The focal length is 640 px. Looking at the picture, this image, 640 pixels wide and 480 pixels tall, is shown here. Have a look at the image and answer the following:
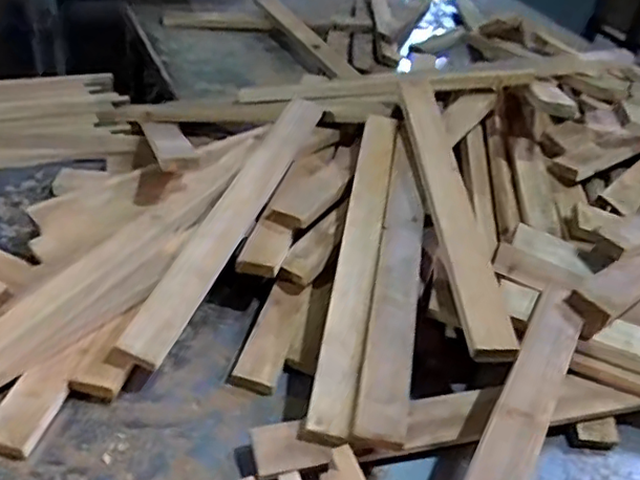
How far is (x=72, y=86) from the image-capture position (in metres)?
1.543

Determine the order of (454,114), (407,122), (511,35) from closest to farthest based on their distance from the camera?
(407,122), (454,114), (511,35)

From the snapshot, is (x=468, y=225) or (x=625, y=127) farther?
(x=625, y=127)

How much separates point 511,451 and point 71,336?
48.3cm

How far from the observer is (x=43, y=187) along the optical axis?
1.017m

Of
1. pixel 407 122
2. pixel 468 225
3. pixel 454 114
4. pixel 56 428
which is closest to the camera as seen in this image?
pixel 56 428

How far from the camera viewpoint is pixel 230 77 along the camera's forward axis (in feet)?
4.951

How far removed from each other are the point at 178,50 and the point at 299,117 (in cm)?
63.0

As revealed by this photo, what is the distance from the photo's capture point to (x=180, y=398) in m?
0.717

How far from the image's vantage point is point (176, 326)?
2.360 feet

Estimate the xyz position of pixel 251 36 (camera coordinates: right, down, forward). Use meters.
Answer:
(-0.181, -0.538, 1.676)

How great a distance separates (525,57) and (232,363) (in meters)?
0.902

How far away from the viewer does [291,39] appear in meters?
1.621

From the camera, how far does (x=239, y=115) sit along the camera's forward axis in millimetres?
1156

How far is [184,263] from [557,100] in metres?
0.637

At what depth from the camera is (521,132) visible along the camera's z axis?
44.55 inches

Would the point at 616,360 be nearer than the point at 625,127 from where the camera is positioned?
Yes

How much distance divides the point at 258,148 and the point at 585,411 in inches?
23.60

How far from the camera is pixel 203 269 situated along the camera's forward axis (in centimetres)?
77.5

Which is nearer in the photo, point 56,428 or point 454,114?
point 56,428

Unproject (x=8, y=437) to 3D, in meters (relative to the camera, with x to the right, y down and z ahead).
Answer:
(-0.313, 0.199, 0.639)

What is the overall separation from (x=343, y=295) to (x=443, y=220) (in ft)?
0.645

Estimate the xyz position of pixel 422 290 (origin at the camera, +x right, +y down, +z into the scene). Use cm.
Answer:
(12.5, 6.2, 77.4)
